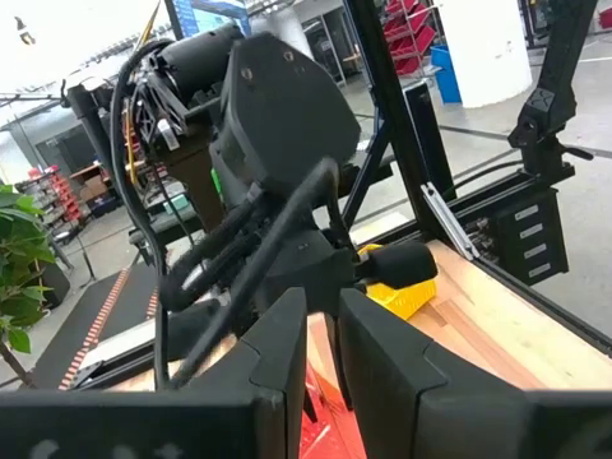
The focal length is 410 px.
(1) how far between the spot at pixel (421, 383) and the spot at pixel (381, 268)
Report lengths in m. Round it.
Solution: 0.21 metres.
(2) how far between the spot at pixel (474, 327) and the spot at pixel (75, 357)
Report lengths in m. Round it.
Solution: 2.94 metres.
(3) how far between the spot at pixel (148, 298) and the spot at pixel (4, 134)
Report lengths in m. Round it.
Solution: 3.14 metres.
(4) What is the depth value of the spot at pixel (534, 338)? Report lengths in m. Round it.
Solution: 0.48 metres.
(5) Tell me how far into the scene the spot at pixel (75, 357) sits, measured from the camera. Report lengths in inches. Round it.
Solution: 108 inches.
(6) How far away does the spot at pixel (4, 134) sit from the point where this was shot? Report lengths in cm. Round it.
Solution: 458 centimetres.
